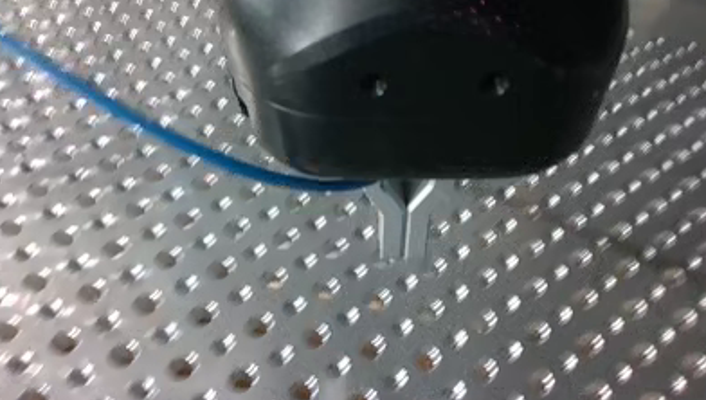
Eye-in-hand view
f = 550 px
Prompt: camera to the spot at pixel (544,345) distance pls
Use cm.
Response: Somewhere near 19.9 centimeters.

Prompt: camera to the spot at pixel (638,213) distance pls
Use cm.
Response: Somewhere near 24.7 centimeters.

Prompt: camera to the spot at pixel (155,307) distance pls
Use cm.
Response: Somewhere near 19.3 centimeters.

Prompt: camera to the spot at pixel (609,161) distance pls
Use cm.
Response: Somewhere near 26.7 centimeters.

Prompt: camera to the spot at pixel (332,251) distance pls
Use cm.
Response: Somewhere near 21.6 centimeters.

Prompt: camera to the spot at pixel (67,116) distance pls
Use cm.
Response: Somewhere near 24.8 centimeters.

